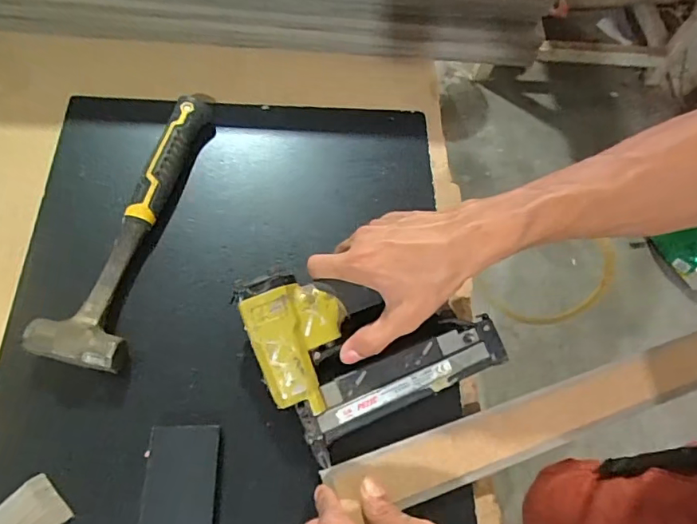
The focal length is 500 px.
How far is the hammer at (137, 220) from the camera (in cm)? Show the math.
Opposite edges: (185, 95), (78, 367)
Real size across the line of sight ≈ 26.8 cm
Apparent size = sqrt((185 - 78)^2 + (367 - 95)^2) = 292 px
Distance from the camera = focal length * real size / apparent size = 500 * 26.8 / 292 = 45.9 cm
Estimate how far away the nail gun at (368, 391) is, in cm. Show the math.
Opposite edges: (303, 434), (492, 320)
Real size across the line of sight ≈ 18.5 cm
Apparent size = sqrt((492 - 303)^2 + (434 - 320)^2) = 221 px
Distance from the camera = focal length * real size / apparent size = 500 * 18.5 / 221 = 41.9 cm
